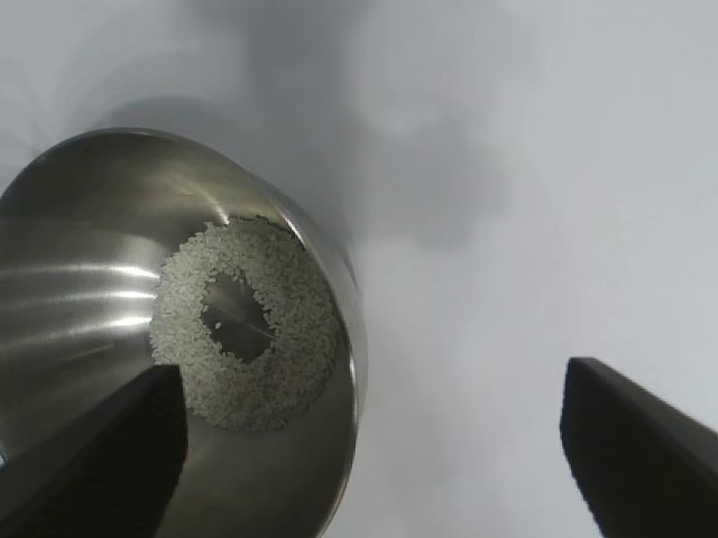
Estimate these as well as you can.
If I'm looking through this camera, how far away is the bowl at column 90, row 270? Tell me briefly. 28.9 cm, roughly.
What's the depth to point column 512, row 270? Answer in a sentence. It's roughly 28.3 cm from the lens.
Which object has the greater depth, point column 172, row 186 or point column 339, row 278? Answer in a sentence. Point column 172, row 186 is further.
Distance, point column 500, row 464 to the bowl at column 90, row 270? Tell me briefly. Roughly 22.6 cm.
